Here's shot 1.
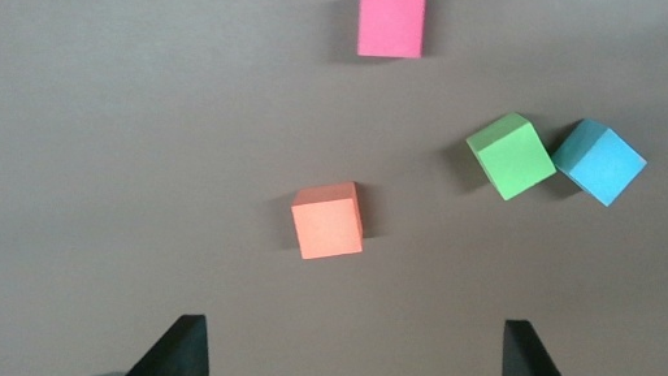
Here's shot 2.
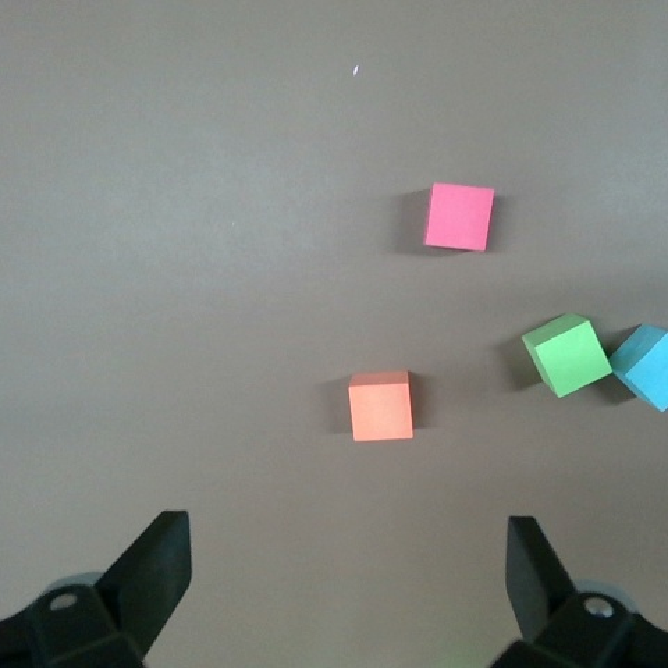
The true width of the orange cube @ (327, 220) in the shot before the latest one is seven centimetres.
